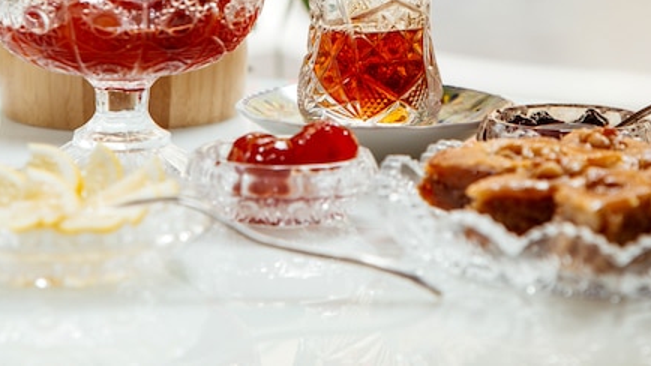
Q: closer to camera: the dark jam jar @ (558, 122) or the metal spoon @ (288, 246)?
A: metal spoon
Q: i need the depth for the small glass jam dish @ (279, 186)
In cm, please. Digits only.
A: 91
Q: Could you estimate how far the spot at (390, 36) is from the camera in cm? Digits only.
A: 103
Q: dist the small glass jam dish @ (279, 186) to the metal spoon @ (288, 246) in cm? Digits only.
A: 5
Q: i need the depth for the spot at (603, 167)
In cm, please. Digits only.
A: 90
